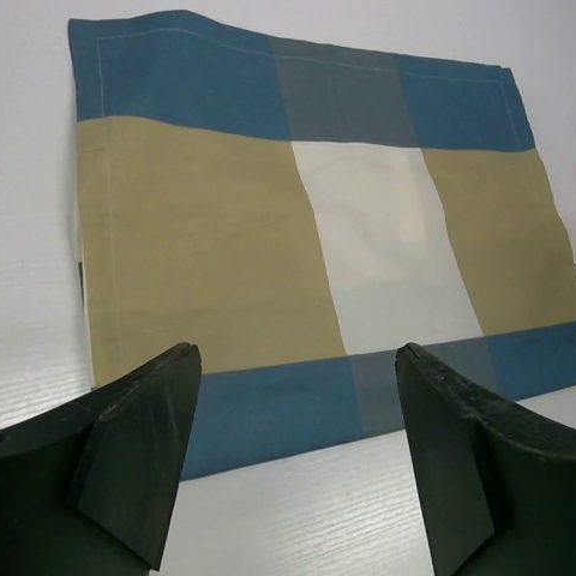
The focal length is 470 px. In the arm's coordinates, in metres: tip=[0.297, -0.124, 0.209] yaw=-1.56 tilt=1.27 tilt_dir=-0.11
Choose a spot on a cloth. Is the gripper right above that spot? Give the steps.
Cloth: pixel (301, 209)
Going straight down, the gripper lands at: (211, 412)
Gap right in the image ≈ 0.063 m
Gap up in the image ≈ 0.167 m
Image right, in the arm's axes = (cos(yaw), sin(yaw)) = (cos(-1.56), sin(-1.56)) = (0.011, -1.000)
Image up, in the arm's axes = (-sin(yaw), cos(yaw)) = (1.000, 0.011)
Move = gap right * image right + gap up * image up = 0.063 * (0.011, -1.000) + 0.167 * (1.000, 0.011) = (0.168, -0.061) m
New position = tip + move = (0.297, -0.124) + (0.168, -0.061) = (0.465, -0.185) m
Length of the move = sqrt(0.168^2 + (-0.061)^2) = 0.179 m
Lined up (within 0.02 m)? 0.179 >= 0.02, so no
